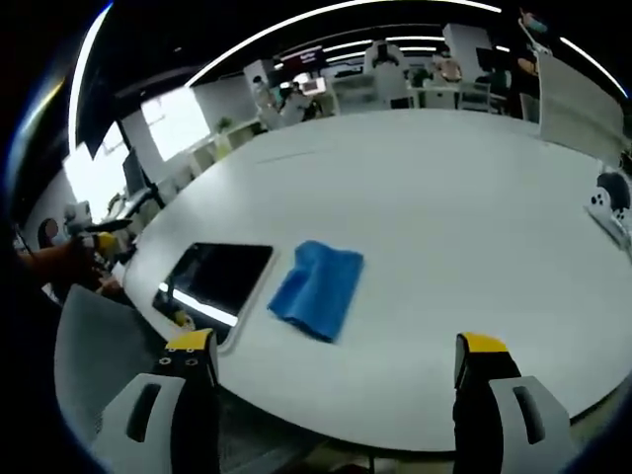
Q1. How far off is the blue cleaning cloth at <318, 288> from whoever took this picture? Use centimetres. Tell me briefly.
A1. 19.5 cm from the camera.

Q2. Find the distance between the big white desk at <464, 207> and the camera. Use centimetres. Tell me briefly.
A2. 25.2 cm from the camera.

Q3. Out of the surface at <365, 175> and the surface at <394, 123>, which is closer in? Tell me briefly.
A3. The surface at <365, 175>, I think.

